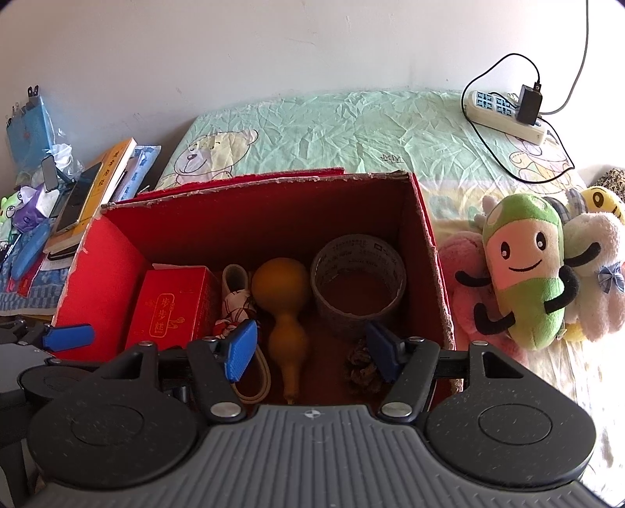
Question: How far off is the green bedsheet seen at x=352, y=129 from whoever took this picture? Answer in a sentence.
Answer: In this image, the depth of the green bedsheet seen at x=352, y=129 is roughly 469 mm.

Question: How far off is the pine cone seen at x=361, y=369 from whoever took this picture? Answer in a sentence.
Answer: In this image, the depth of the pine cone seen at x=361, y=369 is roughly 212 mm.

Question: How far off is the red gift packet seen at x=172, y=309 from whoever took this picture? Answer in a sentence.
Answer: In this image, the depth of the red gift packet seen at x=172, y=309 is roughly 257 mm.

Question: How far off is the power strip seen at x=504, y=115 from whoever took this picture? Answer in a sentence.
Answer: In this image, the depth of the power strip seen at x=504, y=115 is roughly 412 mm.

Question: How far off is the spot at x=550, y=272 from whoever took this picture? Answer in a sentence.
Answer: In this image, the depth of the spot at x=550, y=272 is roughly 170 mm.

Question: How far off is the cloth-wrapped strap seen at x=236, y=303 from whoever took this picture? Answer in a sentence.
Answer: In this image, the depth of the cloth-wrapped strap seen at x=236, y=303 is roughly 254 mm.

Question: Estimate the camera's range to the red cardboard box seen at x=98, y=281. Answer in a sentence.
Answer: The estimated depth of the red cardboard box seen at x=98, y=281 from the camera is 228 mm.

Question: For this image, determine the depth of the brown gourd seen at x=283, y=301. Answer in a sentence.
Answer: The distance from the camera to the brown gourd seen at x=283, y=301 is 257 mm.

